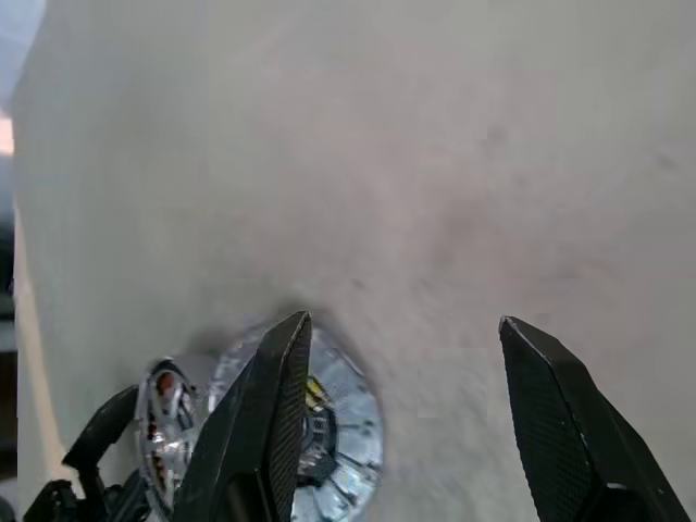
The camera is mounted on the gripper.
Input: Is pixel column 393, row 365 less than 14 cm out from the lens? (Y/N)
Output: N.
Input: Please tell me whether pixel column 290, row 375 or pixel column 459, row 236 is farther from the camera. Answer in a sentence.
Output: Seen from the camera, of pixel column 290, row 375 and pixel column 459, row 236 the further one is pixel column 459, row 236.
Input: Does the camera see pixel column 606, row 488 at a greater distance than pixel column 523, row 431? (Y/N)
Output: N.
Input: Depth-wise, which is further back, pixel column 539, row 196 or pixel column 438, row 175? Answer in a sentence.
Output: Checking pixel column 539, row 196 against pixel column 438, row 175, the farther from the camera turns out to be pixel column 438, row 175.
Input: Quick check: how far is pixel column 290, row 375 from pixel column 606, row 488 (centimetres)? Answer in a sentence.
Output: Measured point to point, pixel column 290, row 375 and pixel column 606, row 488 are 5.3 cm apart.
